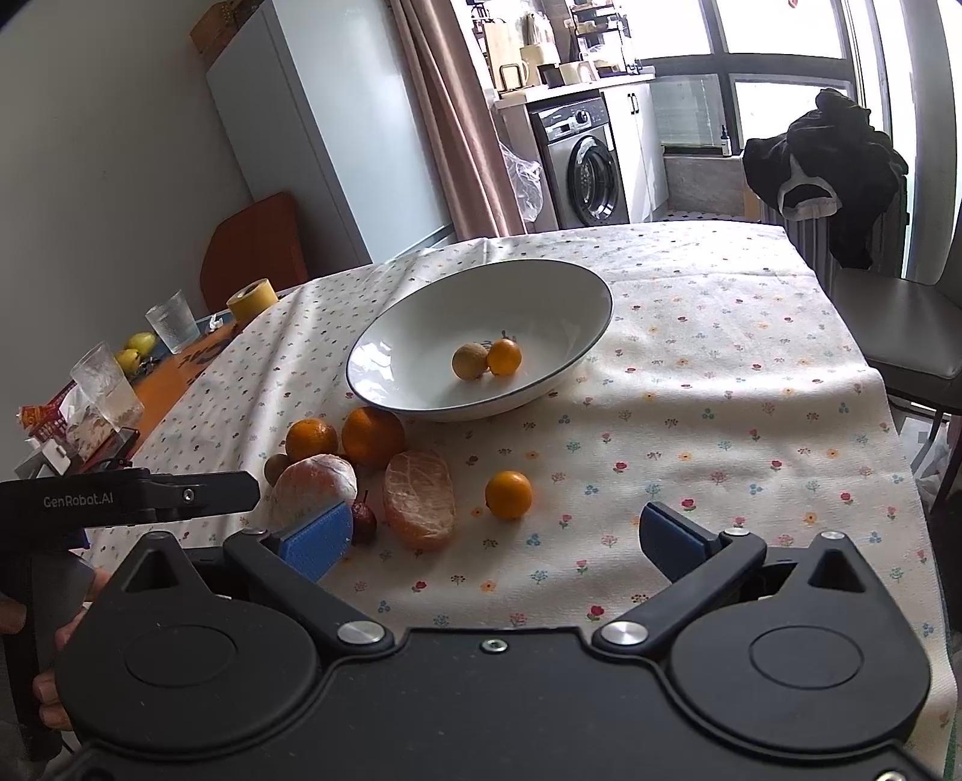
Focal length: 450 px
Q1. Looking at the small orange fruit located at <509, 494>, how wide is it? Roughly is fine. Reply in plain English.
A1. The physical width of the small orange fruit located at <509, 494> comes out to 25 mm.

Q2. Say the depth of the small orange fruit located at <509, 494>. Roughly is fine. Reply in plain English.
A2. The camera is separated from the small orange fruit located at <509, 494> by 224 mm.

